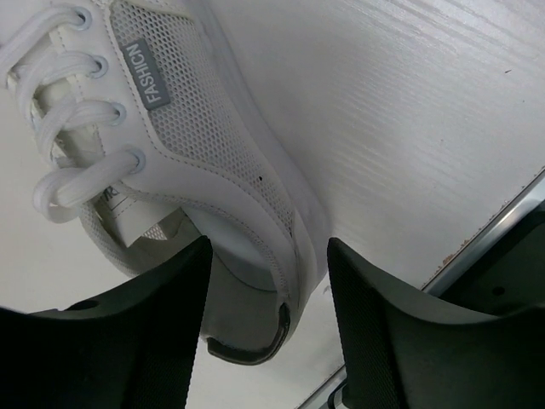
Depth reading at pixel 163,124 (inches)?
4.9 inches.

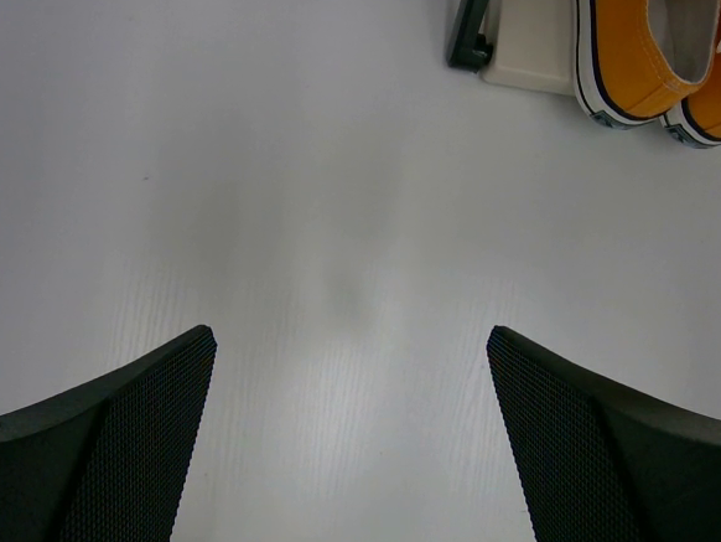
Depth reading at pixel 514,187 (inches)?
14.5 inches.

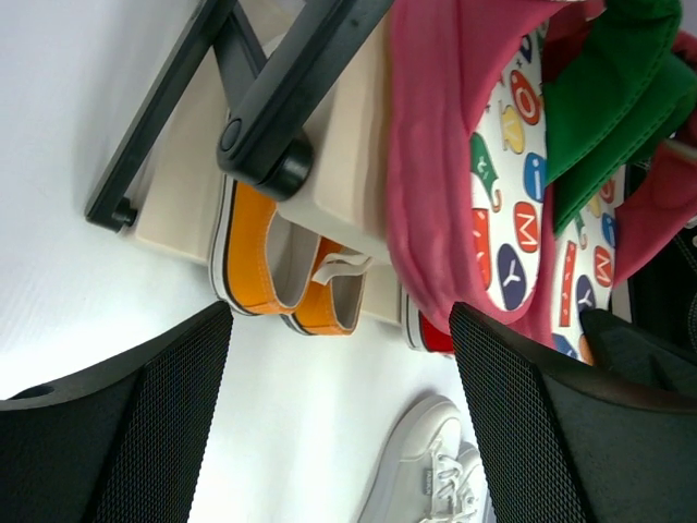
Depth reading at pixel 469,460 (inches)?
22.3 inches.

